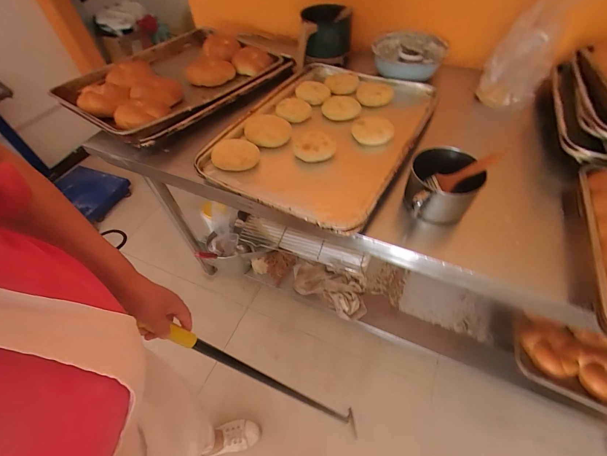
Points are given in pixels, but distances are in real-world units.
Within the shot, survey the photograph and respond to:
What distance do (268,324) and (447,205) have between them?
38.31 inches

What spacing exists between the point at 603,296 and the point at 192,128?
0.91 metres

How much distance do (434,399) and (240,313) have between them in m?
0.82

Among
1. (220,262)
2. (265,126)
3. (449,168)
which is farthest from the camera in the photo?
(220,262)

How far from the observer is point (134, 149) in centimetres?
75.9

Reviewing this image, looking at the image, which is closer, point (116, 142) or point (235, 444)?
point (116, 142)

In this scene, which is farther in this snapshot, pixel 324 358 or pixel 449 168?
pixel 324 358

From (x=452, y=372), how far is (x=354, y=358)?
1.139 ft

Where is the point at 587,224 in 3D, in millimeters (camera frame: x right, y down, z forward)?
(490, -6, 502)

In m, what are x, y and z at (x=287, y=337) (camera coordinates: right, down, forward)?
(-0.066, 0.461, 1.230)

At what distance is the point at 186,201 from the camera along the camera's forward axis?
5.362ft

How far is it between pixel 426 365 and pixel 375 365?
18.2cm

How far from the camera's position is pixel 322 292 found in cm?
111.1

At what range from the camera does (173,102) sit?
82.4 cm

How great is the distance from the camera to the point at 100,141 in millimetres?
759

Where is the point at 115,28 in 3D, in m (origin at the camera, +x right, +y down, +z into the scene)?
(-1.050, -1.115, 1.639)

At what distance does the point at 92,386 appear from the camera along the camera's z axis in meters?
0.20

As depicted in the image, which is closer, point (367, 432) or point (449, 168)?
point (449, 168)

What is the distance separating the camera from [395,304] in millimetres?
1091

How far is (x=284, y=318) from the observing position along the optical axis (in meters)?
1.26

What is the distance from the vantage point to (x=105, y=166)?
5.816ft

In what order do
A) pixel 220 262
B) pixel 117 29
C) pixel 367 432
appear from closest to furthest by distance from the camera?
pixel 367 432 → pixel 220 262 → pixel 117 29

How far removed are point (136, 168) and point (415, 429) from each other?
3.870ft
